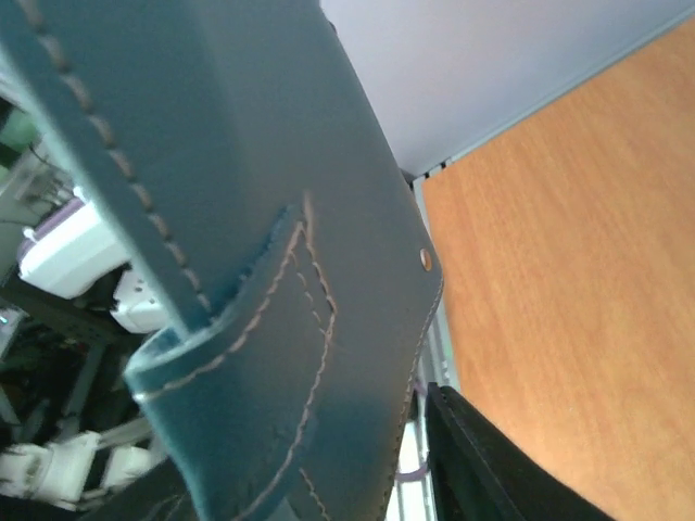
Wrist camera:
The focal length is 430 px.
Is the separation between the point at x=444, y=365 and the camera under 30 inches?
Yep.
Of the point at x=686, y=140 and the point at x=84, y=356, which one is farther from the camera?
The point at x=84, y=356.
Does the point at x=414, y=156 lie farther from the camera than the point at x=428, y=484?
Yep.
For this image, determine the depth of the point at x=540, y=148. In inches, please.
Roughly 20.4 inches.
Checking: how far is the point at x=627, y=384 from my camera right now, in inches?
Roughly 13.4 inches.
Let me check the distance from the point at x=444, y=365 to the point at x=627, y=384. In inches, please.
Roughly 6.8 inches.
